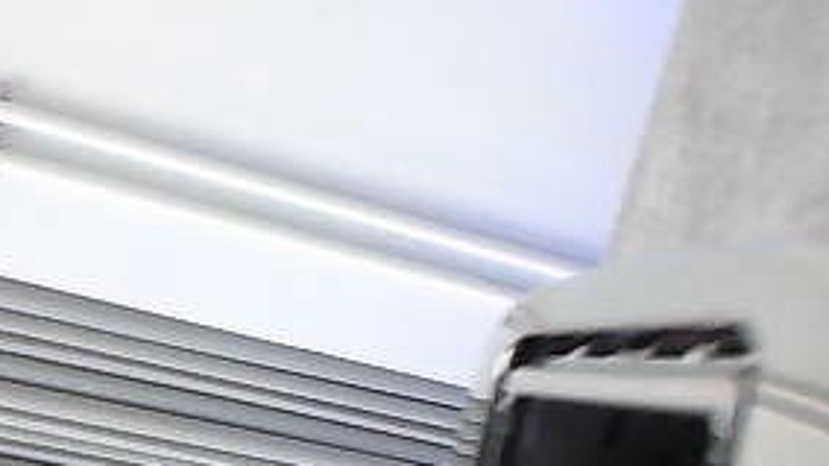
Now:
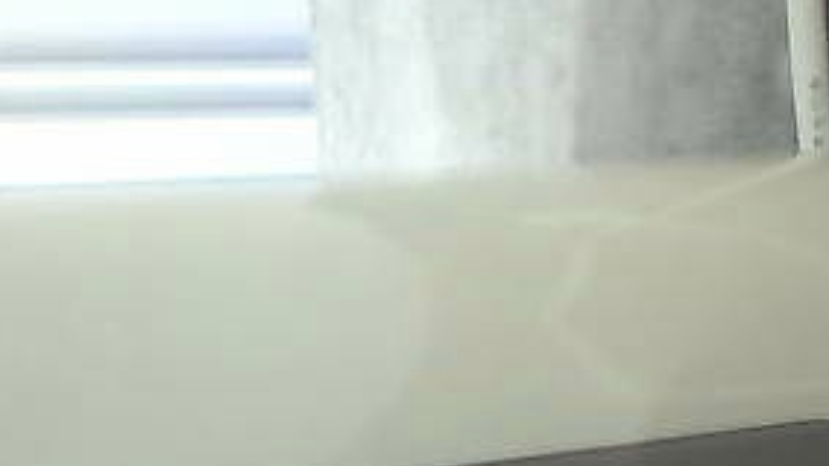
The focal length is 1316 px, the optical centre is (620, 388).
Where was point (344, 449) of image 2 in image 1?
out of view
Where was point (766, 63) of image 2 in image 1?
out of view
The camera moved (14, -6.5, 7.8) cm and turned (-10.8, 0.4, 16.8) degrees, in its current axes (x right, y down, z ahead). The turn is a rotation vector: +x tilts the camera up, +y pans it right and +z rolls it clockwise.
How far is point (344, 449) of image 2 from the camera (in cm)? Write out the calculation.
Same point in image 1: out of view, so can't triangulate
Estimated depth ≈ 15.5 cm
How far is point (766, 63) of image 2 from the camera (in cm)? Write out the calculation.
Same point in image 1: out of view, so can't triangulate
Estimated depth ≈ 29.8 cm
